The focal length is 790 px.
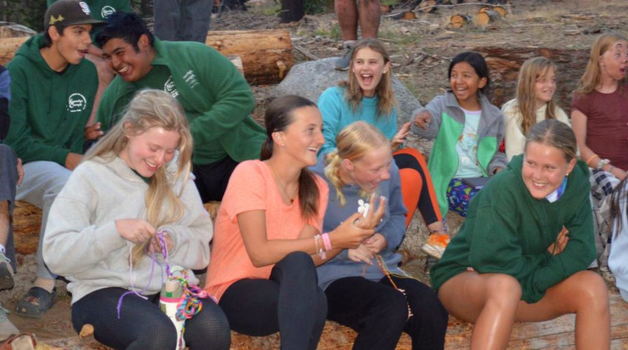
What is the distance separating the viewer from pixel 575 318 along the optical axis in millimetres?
3777

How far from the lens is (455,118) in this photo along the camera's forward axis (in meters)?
5.22

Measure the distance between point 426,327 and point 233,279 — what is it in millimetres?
917

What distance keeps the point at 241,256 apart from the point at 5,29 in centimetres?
457

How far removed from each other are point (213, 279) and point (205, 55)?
163 centimetres

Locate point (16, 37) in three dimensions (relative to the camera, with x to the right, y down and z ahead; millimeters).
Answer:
(-2609, -1207, 6957)

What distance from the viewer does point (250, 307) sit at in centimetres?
347

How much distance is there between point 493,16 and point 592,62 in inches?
255

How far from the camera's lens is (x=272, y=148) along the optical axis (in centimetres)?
383

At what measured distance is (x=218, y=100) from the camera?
15.6 ft

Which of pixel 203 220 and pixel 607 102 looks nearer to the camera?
pixel 203 220

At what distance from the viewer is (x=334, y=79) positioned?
6816mm

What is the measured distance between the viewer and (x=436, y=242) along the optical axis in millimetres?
4703

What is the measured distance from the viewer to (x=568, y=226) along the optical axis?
3877 millimetres

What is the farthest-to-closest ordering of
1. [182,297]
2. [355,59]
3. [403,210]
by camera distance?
[355,59] > [403,210] > [182,297]

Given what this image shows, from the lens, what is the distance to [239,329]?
357cm

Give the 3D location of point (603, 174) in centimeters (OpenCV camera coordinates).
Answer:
(192, 0, 525)

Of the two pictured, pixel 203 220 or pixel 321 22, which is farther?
pixel 321 22

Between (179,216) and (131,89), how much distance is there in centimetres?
142

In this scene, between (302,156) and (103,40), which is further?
(103,40)

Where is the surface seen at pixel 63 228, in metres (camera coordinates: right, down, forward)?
(-1.02, 0.22, 3.23)

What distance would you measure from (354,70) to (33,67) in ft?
6.34

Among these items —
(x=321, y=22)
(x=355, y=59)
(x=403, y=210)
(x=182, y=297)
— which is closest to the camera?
(x=182, y=297)
